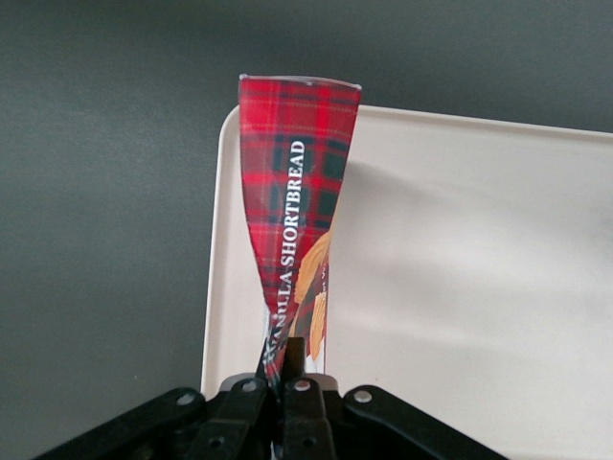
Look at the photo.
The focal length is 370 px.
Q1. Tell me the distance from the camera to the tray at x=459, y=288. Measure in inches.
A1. ~11.3 in

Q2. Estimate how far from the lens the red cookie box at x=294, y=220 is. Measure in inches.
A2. ~4.9 in

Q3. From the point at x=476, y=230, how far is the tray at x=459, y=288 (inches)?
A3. ~1.8 in

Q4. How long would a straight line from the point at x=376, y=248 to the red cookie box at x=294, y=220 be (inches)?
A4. ~6.6 in

